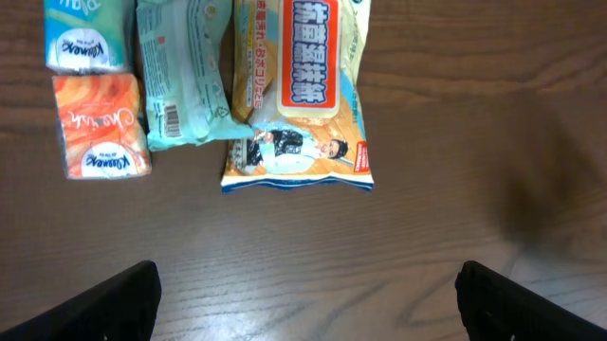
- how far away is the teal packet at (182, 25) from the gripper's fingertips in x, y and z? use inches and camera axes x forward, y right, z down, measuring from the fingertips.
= (4.7, -3.4, -5.4)
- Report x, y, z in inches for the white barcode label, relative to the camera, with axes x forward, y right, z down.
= (9.0, -3.9, -1.6)
